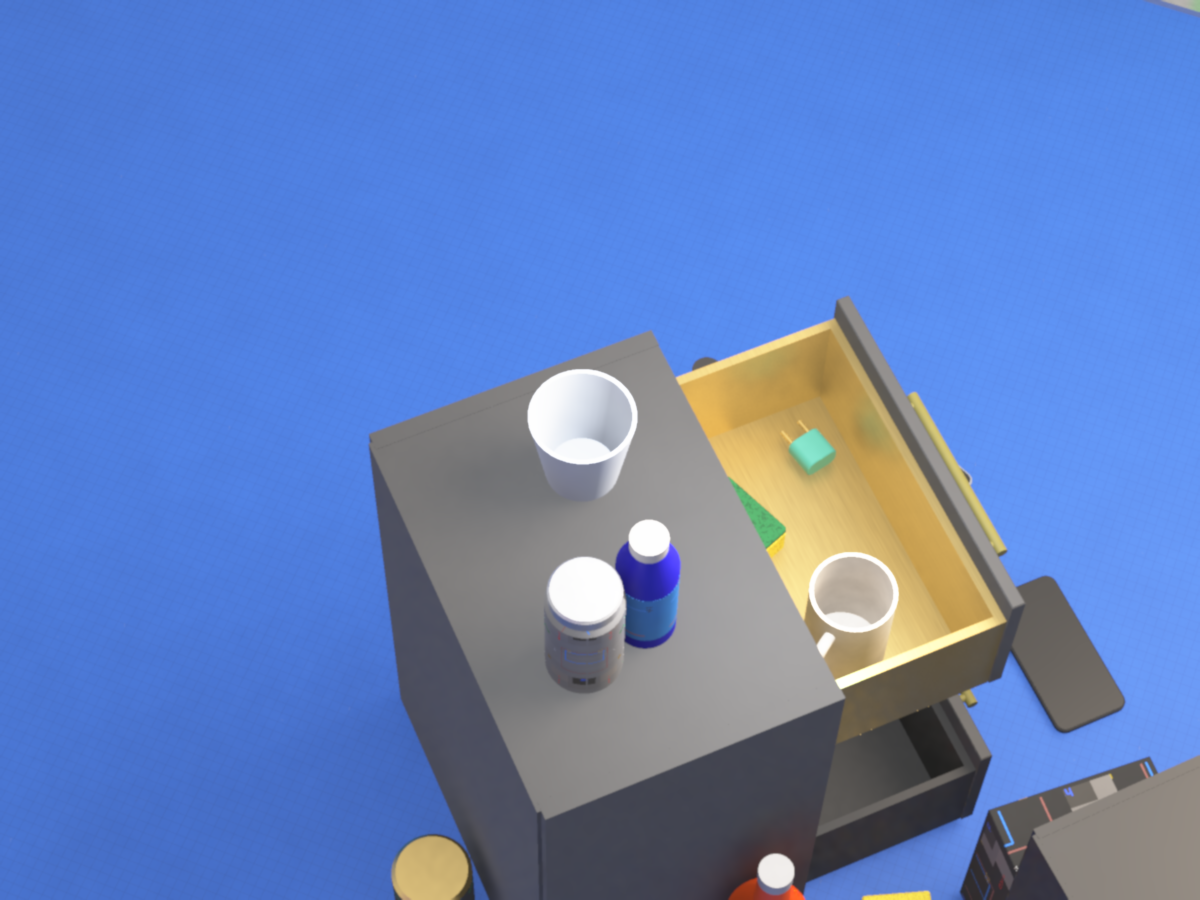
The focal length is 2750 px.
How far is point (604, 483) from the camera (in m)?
2.210
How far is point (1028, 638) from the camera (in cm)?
273.1
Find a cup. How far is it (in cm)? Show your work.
Position in the image: (582, 432)
Edges: (557, 492), (597, 372)
Apparent span = √((597 − 557)² + (492 − 372)²) = 126 px
Real span ≈ 10.2 cm
Distance from the camera = focal length × real span ÷ apparent span = 2750 × 10.2 ÷ 126 = 222.6 cm
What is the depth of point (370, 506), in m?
2.806
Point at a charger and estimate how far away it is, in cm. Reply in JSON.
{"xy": [810, 449], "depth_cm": 242.2}
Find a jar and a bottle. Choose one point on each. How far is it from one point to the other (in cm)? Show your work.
Jar: at (584, 625), depth ≈ 204.4 cm
Bottle: at (649, 585), depth ≈ 208.0 cm
Difference across the image ≈ 5.6 cm
Depth difference = 208.0 − 204.4 = 3.6 cm
Total distance = √(difference across the image² + depth difference²) = √(5.6² + 3.6²) = 6.7 cm
